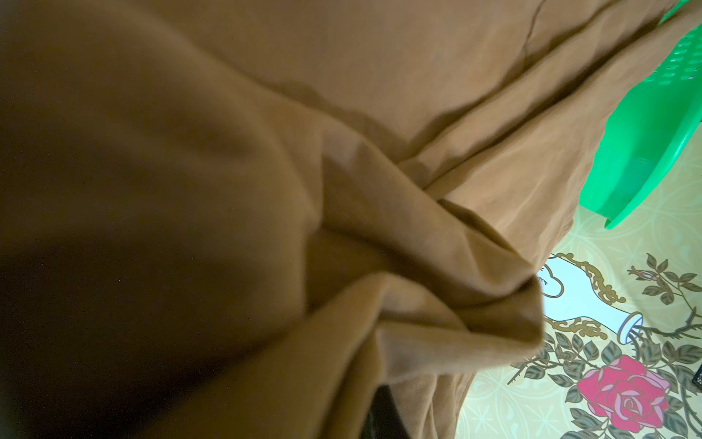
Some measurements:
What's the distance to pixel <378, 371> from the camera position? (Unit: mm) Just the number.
73

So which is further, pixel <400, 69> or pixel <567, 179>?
pixel <567, 179>

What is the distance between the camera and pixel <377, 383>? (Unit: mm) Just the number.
71

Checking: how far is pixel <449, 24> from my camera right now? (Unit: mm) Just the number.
71

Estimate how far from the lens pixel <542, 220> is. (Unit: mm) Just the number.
209

